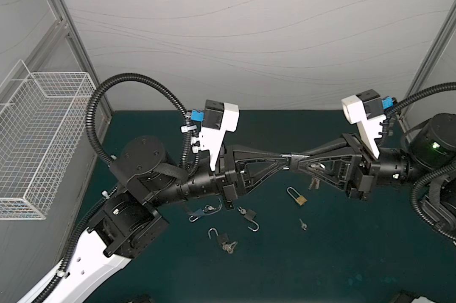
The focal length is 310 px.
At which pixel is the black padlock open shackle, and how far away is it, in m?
(250, 214), 0.950 m
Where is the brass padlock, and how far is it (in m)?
(300, 200), 0.980 m
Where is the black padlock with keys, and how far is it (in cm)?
(229, 246), 88.5 cm
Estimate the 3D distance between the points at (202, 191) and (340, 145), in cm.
21.6
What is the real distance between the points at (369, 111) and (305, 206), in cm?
61.7
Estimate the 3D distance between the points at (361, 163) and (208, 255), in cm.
63.1
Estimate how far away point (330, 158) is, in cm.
44.6
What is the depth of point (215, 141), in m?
0.42
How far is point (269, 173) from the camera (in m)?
0.46
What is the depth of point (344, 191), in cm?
45.7
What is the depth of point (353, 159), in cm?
43.5
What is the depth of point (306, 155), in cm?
46.0
